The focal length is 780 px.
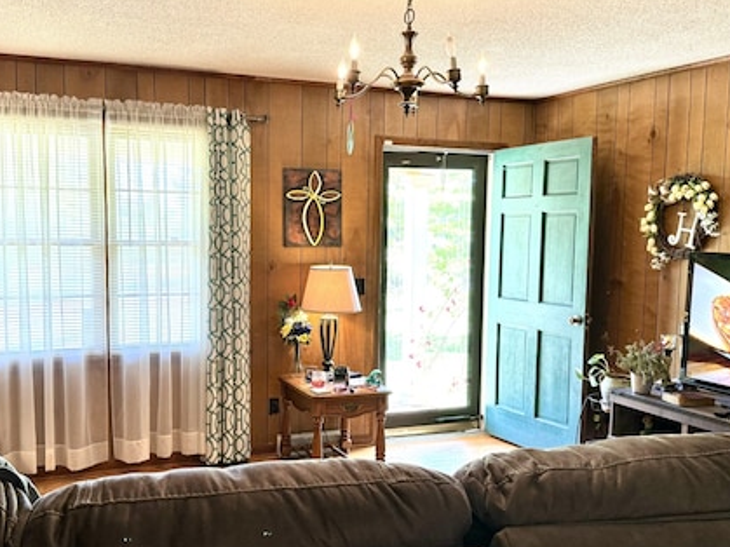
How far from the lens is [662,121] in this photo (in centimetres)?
462

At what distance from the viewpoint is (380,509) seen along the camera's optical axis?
4.32ft

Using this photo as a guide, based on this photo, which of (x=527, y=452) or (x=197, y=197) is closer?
(x=527, y=452)

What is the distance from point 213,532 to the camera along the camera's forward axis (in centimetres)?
121

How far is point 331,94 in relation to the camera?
4959mm

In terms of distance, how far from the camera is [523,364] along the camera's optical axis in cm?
525

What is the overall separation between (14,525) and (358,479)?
22.8 inches

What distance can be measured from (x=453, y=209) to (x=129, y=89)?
2.40 m

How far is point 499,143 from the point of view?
553cm

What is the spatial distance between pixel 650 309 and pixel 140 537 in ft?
13.4

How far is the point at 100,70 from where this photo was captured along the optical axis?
4320 mm

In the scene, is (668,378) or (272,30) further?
(668,378)

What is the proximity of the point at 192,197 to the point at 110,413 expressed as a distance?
1348 millimetres

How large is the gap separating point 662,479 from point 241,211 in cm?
346

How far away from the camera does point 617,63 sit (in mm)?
4412

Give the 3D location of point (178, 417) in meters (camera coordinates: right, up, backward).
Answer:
(-1.13, -0.87, -4.59)

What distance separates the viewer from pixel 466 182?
18.5 ft

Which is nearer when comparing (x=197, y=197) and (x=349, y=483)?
(x=349, y=483)

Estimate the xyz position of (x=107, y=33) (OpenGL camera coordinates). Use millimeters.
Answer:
(-1231, 1142, -3662)

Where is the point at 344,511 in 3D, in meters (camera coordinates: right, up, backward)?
(-0.04, -0.40, -1.29)

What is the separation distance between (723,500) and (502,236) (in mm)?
4028

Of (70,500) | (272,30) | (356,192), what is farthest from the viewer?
(356,192)

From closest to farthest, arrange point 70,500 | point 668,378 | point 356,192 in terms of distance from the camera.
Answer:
1. point 70,500
2. point 668,378
3. point 356,192
